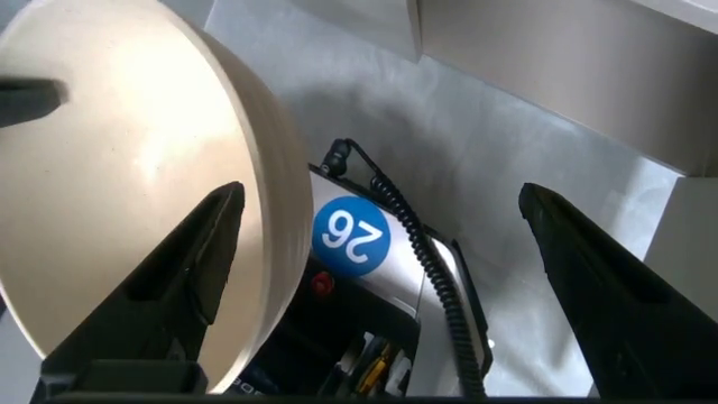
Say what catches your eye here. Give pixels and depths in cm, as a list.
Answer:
- white-and-black housing [459,269]: 43.2 cm
- round blue sticker [340,229]: 45.1 cm

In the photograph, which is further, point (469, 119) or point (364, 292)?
point (469, 119)

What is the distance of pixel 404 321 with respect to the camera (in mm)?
448

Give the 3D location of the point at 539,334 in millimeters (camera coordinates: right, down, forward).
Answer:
(327, 242, 653)

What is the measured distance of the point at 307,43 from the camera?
68.3 cm

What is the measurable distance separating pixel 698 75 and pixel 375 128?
444 mm

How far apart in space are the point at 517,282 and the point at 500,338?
0.364ft

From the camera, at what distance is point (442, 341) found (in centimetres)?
43.4

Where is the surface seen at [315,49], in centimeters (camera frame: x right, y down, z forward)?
(-7.7, -28.1, 68.2)

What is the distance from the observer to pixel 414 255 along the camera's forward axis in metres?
0.43

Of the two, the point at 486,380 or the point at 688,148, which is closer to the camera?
the point at 688,148

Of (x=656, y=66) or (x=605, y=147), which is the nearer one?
(x=656, y=66)

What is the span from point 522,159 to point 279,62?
18.85 inches

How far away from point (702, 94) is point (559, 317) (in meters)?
0.40

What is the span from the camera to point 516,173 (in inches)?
25.06

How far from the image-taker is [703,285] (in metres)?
0.39

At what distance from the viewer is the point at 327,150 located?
0.70 metres

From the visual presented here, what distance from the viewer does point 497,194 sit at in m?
0.65
